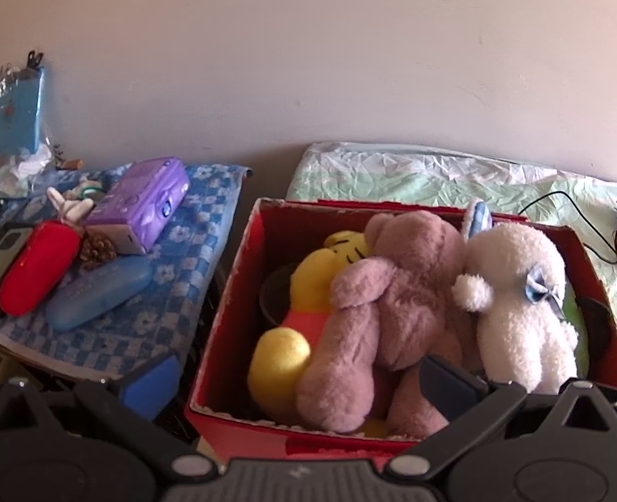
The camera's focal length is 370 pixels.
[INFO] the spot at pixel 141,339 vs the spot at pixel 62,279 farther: The spot at pixel 62,279.
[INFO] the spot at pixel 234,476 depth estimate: 55 mm.
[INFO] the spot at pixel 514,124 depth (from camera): 555 mm.
